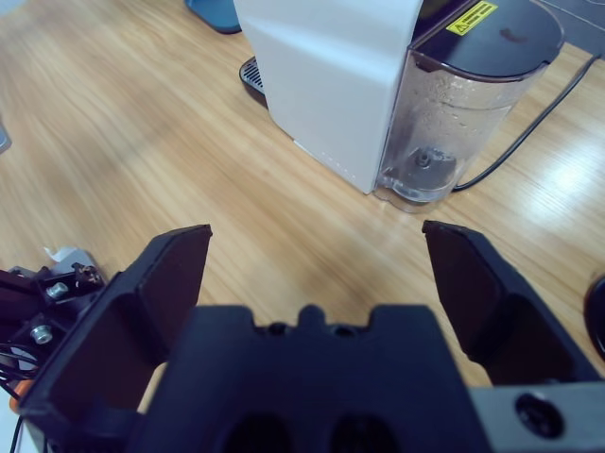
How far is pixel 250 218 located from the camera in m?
0.32

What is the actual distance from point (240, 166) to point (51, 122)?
32.2cm

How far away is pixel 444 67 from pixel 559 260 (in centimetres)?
24.2

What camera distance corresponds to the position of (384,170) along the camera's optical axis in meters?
0.28

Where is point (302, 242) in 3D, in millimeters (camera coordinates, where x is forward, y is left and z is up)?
(308, 8, -2)

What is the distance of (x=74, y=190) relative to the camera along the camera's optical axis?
358 millimetres

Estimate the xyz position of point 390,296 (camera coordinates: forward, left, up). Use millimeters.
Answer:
(278, -80, -56)

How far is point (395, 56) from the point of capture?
0.593 feet

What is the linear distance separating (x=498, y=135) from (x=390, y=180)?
0.575ft

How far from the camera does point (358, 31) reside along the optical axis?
0.614 feet

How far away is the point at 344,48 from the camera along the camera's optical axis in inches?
8.04

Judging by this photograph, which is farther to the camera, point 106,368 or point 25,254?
point 25,254

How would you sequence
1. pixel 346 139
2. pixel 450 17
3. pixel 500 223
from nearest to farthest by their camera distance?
pixel 450 17 → pixel 346 139 → pixel 500 223

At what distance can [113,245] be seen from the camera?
1.054 feet

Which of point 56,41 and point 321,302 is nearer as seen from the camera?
point 321,302

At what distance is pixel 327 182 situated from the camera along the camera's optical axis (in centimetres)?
33.8

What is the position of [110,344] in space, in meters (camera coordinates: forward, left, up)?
(0.068, 0.049, -0.025)

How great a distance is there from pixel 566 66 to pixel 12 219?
78.5cm

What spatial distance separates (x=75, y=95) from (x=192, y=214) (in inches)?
12.77

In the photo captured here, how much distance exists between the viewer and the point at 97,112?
1.361ft

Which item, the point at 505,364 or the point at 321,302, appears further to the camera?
the point at 321,302

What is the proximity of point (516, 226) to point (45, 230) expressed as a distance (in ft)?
1.79

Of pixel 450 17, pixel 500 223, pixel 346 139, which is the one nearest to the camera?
pixel 450 17
